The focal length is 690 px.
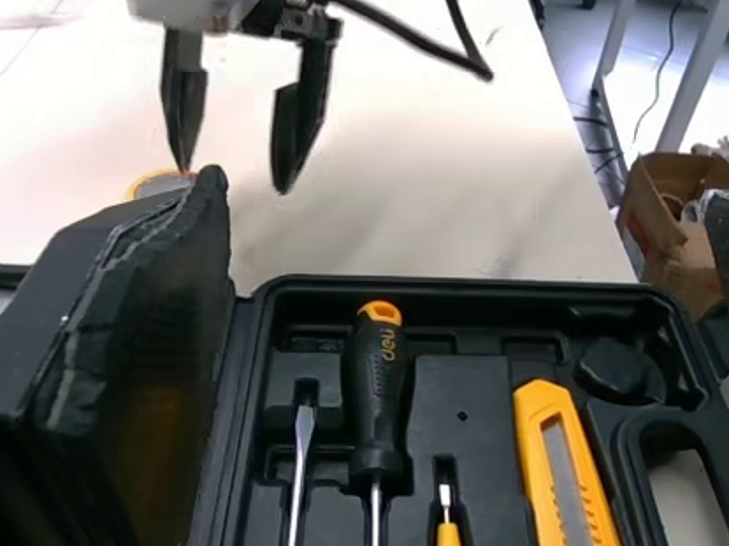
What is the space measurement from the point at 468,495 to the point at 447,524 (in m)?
0.01

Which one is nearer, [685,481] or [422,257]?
[685,481]

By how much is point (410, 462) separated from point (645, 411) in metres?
0.10

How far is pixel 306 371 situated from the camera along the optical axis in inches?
11.24

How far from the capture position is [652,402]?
0.927 ft

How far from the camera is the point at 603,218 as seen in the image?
0.42 m

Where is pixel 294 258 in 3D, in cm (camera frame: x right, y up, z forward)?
(-3.7, 0.8, 37.8)

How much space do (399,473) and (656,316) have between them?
5.70 inches

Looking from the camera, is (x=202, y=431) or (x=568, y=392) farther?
(x=568, y=392)

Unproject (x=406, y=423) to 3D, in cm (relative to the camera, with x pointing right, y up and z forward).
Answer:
(1.7, -5.9, 27.1)

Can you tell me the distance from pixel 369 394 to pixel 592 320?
0.370 ft

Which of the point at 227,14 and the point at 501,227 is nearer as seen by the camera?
the point at 227,14

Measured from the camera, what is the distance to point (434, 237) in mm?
404

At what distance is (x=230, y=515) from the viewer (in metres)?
0.24

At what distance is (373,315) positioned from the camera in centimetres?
30.2

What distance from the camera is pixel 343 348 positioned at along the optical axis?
0.30 meters

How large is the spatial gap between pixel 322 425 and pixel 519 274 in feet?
0.51

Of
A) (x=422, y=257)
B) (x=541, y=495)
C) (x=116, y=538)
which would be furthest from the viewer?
(x=422, y=257)

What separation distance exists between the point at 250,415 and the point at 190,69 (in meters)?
0.16

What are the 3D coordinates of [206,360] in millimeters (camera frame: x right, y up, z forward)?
(-19, -11, 87)

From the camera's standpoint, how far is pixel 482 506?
0.24m

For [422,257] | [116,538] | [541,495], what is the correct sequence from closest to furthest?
[116,538]
[541,495]
[422,257]

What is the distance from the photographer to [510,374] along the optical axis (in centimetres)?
29.1
